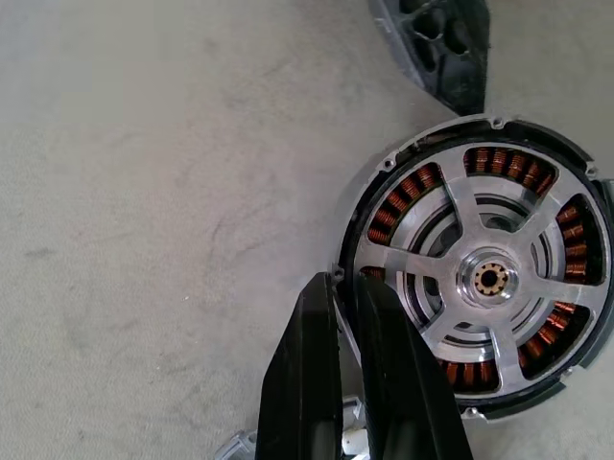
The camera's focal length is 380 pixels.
Compute the depth difference, pixel column 28, row 37 minus pixel column 560, row 243. I need it in centimetres. Reply in plain English.
by 3 cm
What's the range from the camera to pixel column 453, row 257? I need it in centimetres. Reply in plain English.
Close to 10 cm.
Of pixel column 331, row 36 and pixel column 64, row 446, which sits deeper in the scene? Reply in plain English.
The more distant is pixel column 331, row 36.
How far off is pixel column 331, row 36 from pixel column 241, row 446? I need it in centimetres. Reply in plain English.
It comes to 16 cm.
